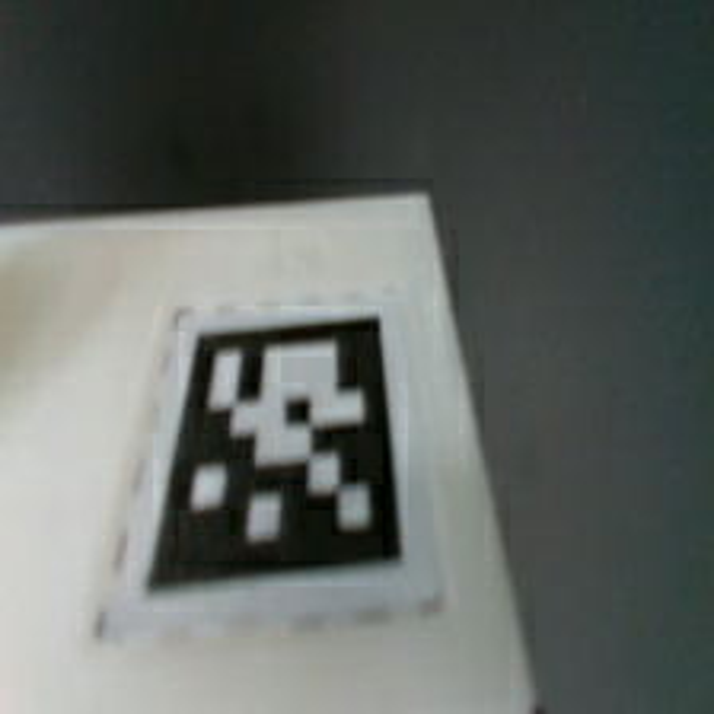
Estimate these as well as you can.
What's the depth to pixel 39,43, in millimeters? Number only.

118

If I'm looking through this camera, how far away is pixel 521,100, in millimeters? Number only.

135

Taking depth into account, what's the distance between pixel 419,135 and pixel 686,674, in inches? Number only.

7.2

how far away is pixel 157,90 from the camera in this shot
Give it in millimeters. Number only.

123

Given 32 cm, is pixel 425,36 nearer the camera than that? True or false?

true

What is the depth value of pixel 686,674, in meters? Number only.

0.213

